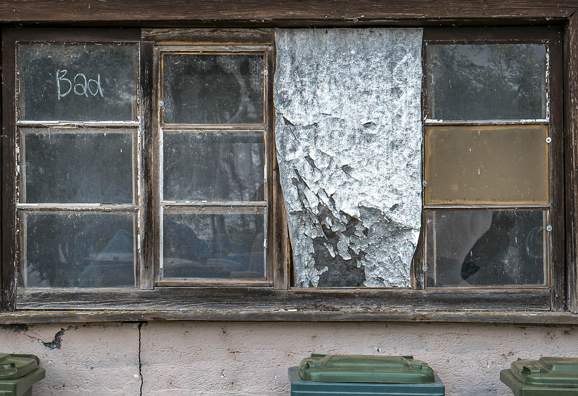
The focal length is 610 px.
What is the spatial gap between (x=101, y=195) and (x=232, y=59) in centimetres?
95

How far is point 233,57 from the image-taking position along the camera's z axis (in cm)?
308

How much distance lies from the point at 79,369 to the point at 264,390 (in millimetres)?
905

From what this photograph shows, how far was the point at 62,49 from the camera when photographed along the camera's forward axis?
10.0ft

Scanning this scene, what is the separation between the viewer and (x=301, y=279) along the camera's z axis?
9.93ft

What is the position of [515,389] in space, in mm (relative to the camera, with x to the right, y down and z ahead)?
(900, 761, 2389)

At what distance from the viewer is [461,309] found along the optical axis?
2.97 meters

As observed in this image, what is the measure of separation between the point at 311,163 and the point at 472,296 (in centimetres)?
104

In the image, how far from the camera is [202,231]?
305cm

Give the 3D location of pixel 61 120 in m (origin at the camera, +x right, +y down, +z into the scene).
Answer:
(-1.15, -0.39, 3.07)

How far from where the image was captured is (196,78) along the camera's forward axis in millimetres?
3073

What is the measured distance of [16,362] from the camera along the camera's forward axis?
256 cm

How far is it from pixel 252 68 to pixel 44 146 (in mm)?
1123

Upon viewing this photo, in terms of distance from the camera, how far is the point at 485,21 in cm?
299

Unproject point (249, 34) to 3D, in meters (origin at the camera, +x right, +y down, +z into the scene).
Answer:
(-0.20, -0.81, 3.04)

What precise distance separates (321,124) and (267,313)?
0.96 metres

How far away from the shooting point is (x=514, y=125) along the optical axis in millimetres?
3045

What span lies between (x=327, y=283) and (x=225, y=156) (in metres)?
0.82
